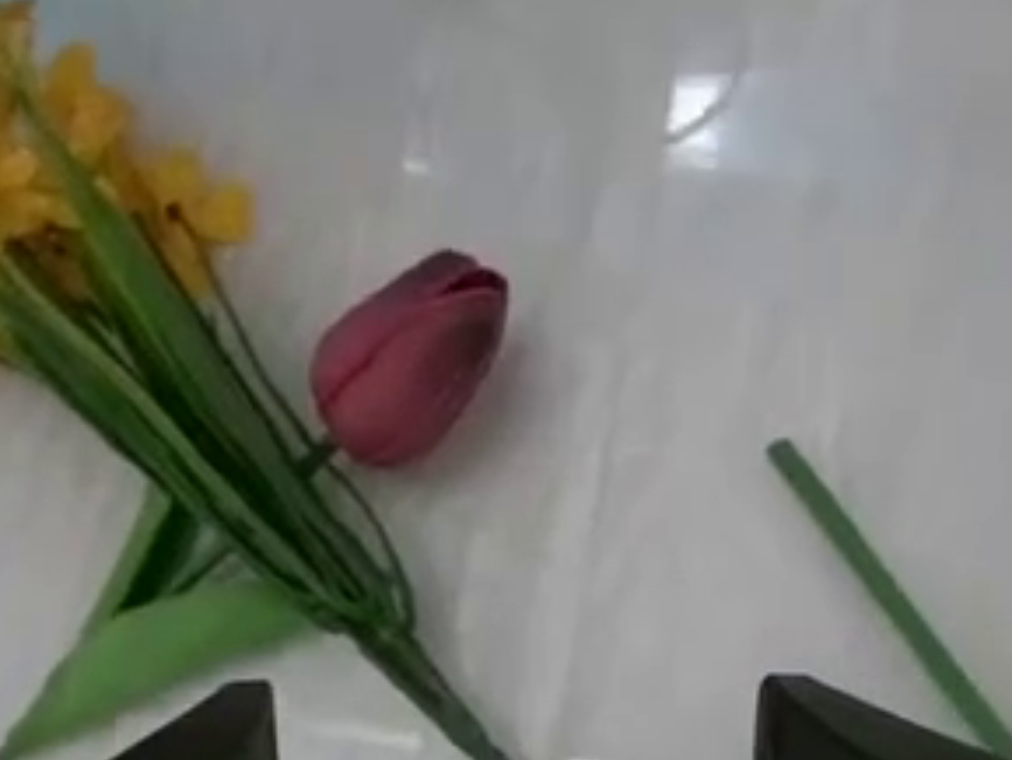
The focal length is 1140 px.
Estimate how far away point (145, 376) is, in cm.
25.0
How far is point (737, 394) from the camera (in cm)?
23.7
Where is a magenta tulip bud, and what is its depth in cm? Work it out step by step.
Position in the image: (407, 348)
Opposite edges: (330, 438), (495, 272)
Span in pixels = √((495 - 330)² + (438 - 272)²) = 234 px
Physical span ≈ 4.8 cm
Depth = focal length · physical span / span in pixels = 1140 · 4.8 / 234 = 23.4 cm
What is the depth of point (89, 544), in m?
0.280
